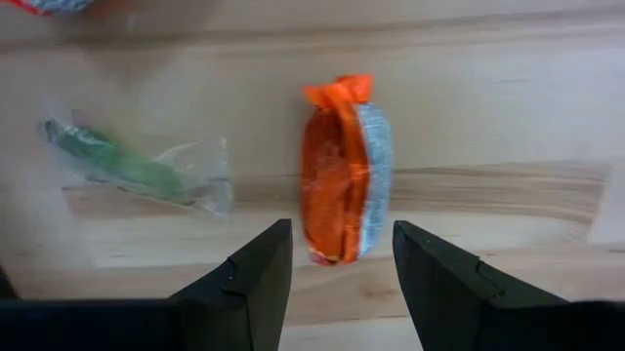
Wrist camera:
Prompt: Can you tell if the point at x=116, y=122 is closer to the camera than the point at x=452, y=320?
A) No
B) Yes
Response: A

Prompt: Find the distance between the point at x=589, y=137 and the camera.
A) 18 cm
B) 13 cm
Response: B

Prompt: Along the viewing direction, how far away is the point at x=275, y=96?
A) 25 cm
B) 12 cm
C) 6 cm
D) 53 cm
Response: B

